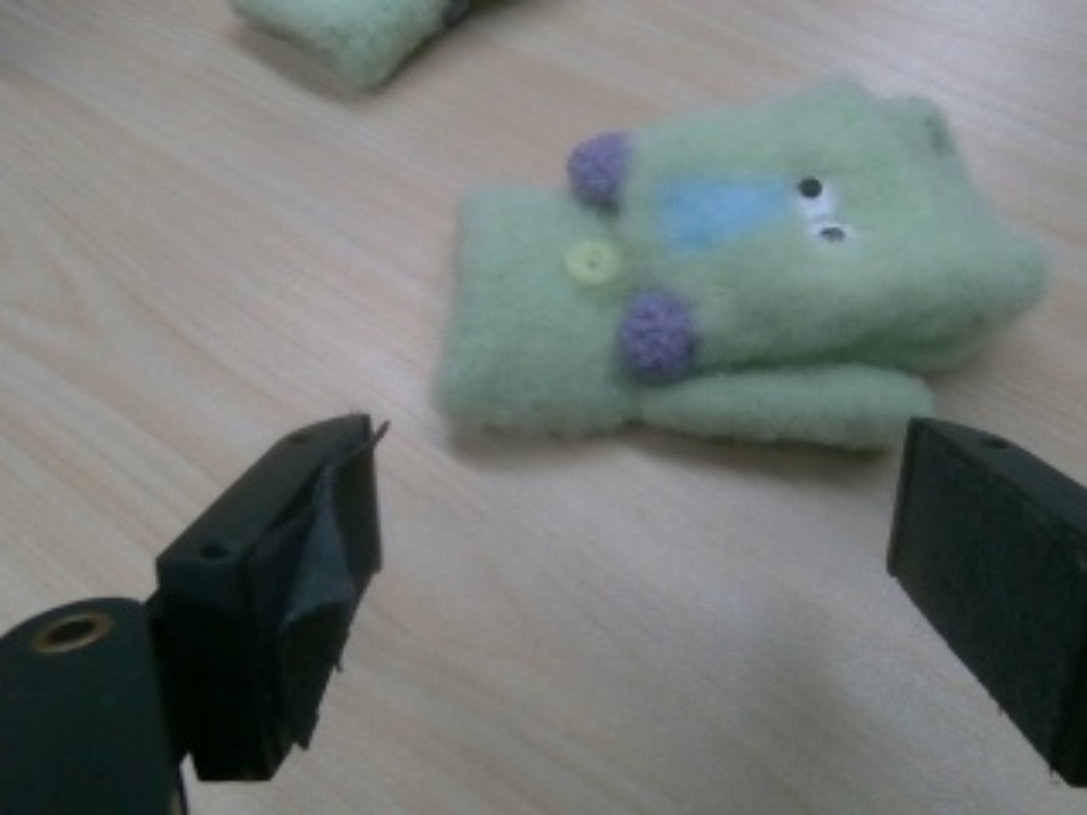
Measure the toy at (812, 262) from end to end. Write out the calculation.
Actual size ≈ 10.7 cm
Endpoints: (460, 246), (1043, 274)
Size in the image = √((1043 − 460)² + (274 − 246)²) = 584 px
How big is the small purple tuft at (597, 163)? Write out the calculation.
Actual size ≈ 1.5 cm
Endpoints: (597, 137), (597, 205)
Size in the image = 205 − 137 = 68 px
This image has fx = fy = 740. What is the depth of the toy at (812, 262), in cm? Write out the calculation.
Depth = focal length × actual size ÷ size in the image = 740 × 10.7 ÷ 584 = 13.6 cm
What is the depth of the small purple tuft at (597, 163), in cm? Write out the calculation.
Depth = focal length × actual size ÷ size in the image = 740 × 1.5 ÷ 68 = 16.3 cm
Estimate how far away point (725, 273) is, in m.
0.133
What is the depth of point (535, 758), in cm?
11.8
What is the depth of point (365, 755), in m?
0.120
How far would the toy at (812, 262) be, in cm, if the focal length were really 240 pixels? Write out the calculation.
Depth = focal length × actual size ÷ size in the image = 240 × 10.7 ÷ 584 = 4.4 cm
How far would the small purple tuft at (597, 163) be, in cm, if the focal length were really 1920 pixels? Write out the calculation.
Depth = focal length × actual size ÷ size in the image = 1920 × 1.5 ÷ 68 = 42.4 cm
